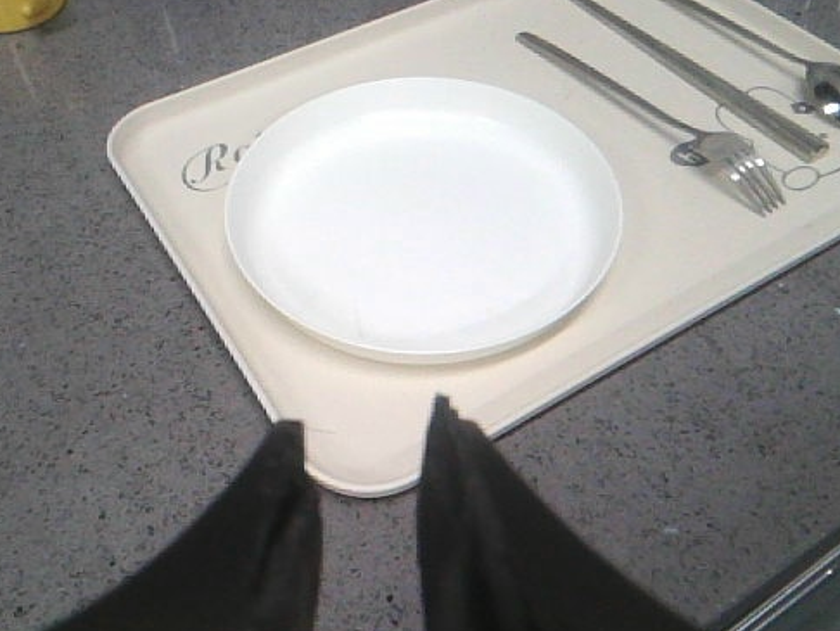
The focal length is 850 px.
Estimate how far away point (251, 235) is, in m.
0.395
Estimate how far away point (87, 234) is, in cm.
41.1
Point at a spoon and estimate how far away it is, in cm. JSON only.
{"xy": [837, 90], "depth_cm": 45.1}
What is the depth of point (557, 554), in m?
0.082
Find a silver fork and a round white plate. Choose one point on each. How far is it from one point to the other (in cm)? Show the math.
Silver fork: pixel (723, 149), depth: about 42.8 cm
Round white plate: pixel (422, 220), depth: about 40.5 cm
Gap in the image plane: about 15.6 cm
Depth gap = 42.8 - 40.5 = 2.3 cm
Total distance = sqrt(gap in the image plane^2 + depth gap^2) = sqrt(15.6^2 + 2.3^2) = 15.8 cm
